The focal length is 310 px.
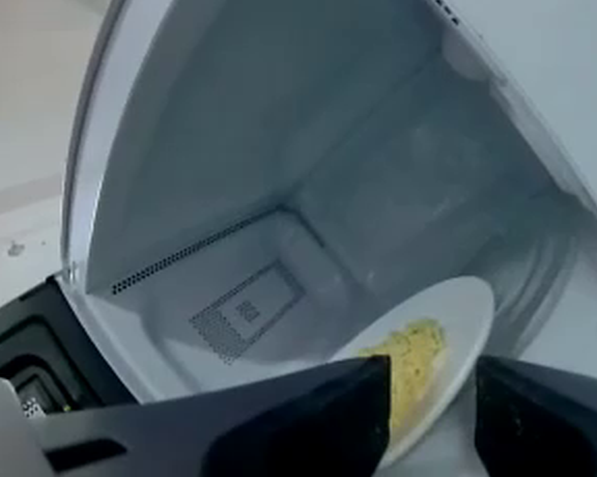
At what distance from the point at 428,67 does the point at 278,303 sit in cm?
30.8

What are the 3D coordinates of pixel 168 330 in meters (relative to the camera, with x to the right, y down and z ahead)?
(-0.114, 0.078, 0.284)

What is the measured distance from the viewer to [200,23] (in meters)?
0.104

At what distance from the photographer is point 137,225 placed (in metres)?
0.232

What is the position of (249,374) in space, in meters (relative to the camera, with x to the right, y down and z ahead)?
(-0.052, 0.129, 0.312)

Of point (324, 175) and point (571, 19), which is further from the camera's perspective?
point (324, 175)

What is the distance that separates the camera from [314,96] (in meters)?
0.226

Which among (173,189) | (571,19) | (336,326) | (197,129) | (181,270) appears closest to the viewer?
(571,19)

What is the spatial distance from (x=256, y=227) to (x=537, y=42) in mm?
364

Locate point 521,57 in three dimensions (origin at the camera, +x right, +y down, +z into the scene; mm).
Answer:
(40, -35, 42)

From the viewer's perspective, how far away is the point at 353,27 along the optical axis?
0.533 ft

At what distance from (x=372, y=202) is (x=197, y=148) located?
9.28 inches

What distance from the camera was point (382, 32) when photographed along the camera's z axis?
183 mm

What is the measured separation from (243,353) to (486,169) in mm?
312

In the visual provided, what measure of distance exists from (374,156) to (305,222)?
0.133m

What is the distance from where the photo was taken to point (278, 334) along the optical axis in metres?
0.354

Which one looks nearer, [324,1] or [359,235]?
[324,1]

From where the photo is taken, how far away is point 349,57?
195 mm

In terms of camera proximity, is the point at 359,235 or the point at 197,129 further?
the point at 359,235

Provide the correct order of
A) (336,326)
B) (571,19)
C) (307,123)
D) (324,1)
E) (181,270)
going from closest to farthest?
(571,19) < (324,1) < (307,123) < (181,270) < (336,326)

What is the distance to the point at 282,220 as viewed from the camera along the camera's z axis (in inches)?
16.44

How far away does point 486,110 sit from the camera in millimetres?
253

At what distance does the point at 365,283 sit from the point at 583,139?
1.270ft
